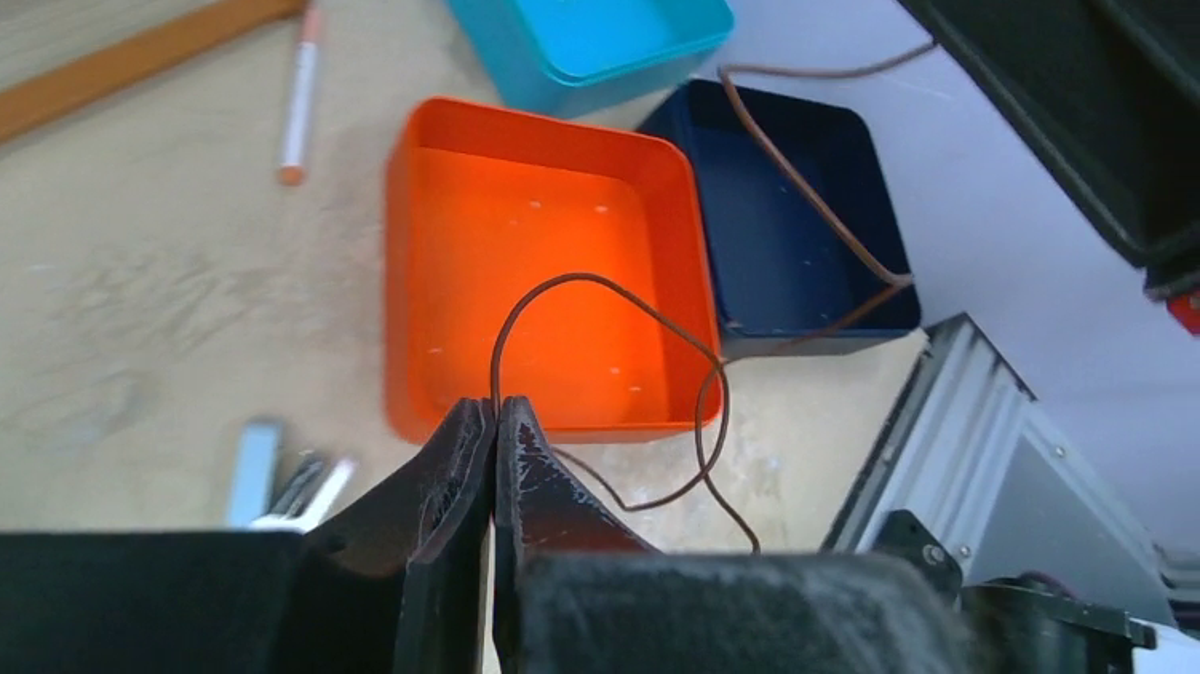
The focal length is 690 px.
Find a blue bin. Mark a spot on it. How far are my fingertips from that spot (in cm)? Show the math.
Where the fingertips would meet: at (496, 413), depth: about 14.8 cm
Blue bin: at (585, 2), depth: about 53.4 cm
Ahead = object depth - fingertip depth = 53.4 - 14.8 = 38.6 cm
Right of the fingertips: about 4.9 cm
Down from the fingertips: about -25.5 cm
Straight-line distance = sqrt(ahead^2 + right^2 + down^2) = sqrt(38.6^2 + 4.9^2 + (-25.5)^2) = 46.5 cm
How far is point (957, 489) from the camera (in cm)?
52.3
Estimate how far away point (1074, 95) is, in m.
0.13
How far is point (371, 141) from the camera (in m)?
0.42
